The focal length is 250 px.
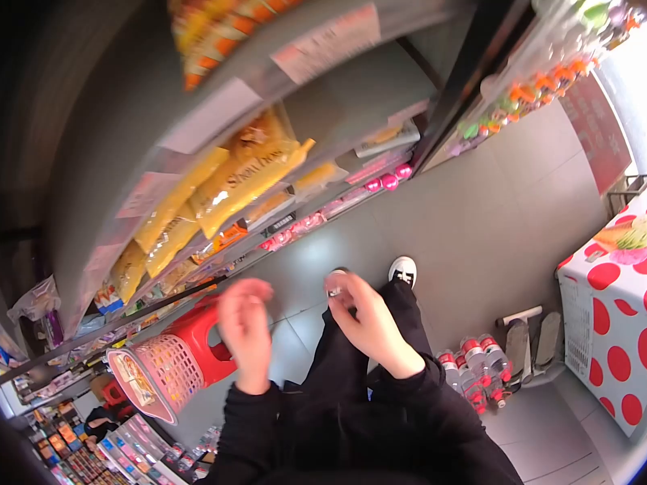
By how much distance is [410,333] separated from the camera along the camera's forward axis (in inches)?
23.82

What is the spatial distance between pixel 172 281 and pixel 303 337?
0.843 m

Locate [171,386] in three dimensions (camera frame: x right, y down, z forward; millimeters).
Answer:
(-530, 492, 628)

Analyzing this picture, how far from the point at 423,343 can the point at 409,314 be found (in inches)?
3.81

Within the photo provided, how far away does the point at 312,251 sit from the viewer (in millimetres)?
1276

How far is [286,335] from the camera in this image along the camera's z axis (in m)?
1.259

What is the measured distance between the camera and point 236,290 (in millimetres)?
279

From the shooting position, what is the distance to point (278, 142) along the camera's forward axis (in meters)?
0.236

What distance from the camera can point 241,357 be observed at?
262mm

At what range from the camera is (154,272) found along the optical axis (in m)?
0.334

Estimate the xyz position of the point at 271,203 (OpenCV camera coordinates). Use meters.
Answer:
(-0.100, -0.074, 0.467)

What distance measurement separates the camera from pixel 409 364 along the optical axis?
255mm

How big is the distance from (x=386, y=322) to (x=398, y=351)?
38mm

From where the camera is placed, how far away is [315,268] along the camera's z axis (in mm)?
1253

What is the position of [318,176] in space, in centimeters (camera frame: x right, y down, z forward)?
(-1.0, -11.7, 42.9)

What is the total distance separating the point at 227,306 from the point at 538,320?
4.502ft
